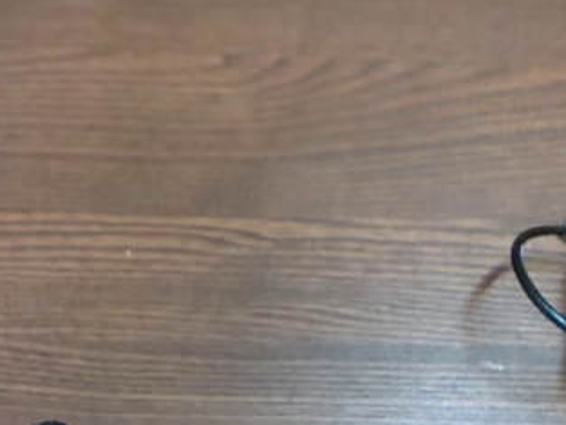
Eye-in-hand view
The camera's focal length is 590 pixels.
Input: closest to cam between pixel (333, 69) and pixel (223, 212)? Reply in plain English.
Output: Looking at pixel (333, 69) and pixel (223, 212), the camera sits closer to pixel (223, 212).
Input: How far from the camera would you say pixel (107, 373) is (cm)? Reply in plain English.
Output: Pixel (107, 373) lies at roughly 29.1 centimetres from the camera.
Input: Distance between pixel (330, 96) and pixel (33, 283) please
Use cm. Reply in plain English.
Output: The straight-line distance between pixel (330, 96) and pixel (33, 283) is 19.7 centimetres.
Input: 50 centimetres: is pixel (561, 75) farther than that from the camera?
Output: No.
